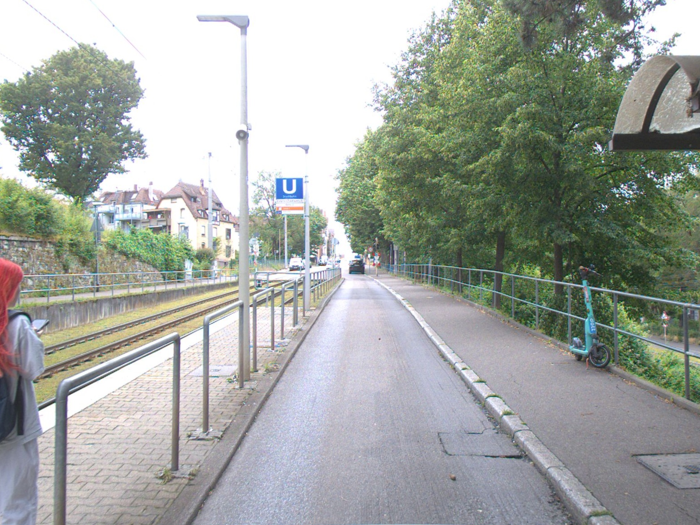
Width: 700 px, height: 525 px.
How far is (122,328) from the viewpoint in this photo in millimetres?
25298

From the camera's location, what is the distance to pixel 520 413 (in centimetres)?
701

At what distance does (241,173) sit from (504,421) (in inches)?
158

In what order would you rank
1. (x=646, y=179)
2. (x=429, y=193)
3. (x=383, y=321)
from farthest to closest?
1. (x=429, y=193)
2. (x=383, y=321)
3. (x=646, y=179)

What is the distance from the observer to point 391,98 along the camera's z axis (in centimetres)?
2215

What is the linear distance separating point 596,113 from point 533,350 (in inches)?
178

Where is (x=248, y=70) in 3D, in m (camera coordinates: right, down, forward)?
(-1.22, -2.20, 8.75)

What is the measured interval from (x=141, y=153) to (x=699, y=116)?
160ft

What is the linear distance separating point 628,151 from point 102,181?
49.1 metres

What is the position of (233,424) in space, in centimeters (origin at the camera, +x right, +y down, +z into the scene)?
(-104, 138, 652)

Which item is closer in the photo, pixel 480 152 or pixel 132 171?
pixel 480 152

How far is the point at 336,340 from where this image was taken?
13.2 metres

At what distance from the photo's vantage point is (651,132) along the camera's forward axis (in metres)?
5.73

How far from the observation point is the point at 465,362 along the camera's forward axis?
10.2 meters

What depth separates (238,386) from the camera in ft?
27.6

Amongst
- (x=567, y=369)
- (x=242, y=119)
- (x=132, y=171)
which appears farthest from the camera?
(x=132, y=171)

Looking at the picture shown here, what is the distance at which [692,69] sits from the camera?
4.59 meters

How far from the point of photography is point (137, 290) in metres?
36.9

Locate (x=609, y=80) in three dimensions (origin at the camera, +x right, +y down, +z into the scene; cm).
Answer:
(445, -297, 1226)

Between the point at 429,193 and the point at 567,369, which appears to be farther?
the point at 429,193

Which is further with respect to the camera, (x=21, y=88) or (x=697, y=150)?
(x=21, y=88)

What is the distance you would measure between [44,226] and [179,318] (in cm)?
667

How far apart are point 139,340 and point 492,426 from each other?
16873 mm
